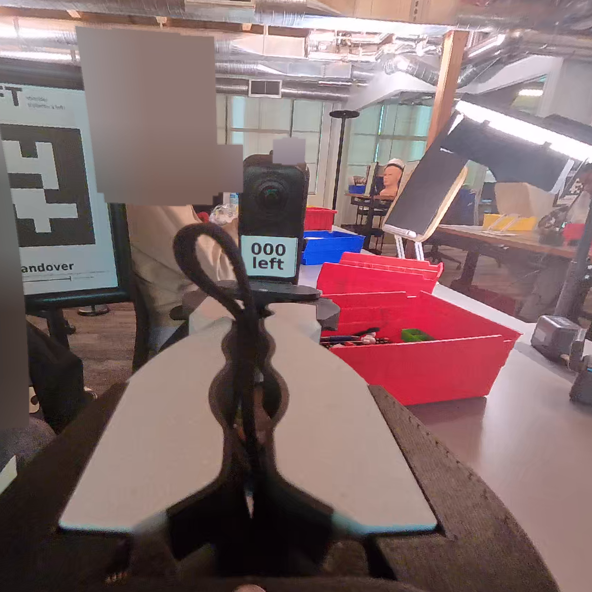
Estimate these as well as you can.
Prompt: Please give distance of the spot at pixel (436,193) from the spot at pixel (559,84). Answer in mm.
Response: 5486

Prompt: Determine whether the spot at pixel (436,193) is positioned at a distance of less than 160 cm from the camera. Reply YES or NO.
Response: YES

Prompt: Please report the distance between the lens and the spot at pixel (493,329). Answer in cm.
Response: 58.5

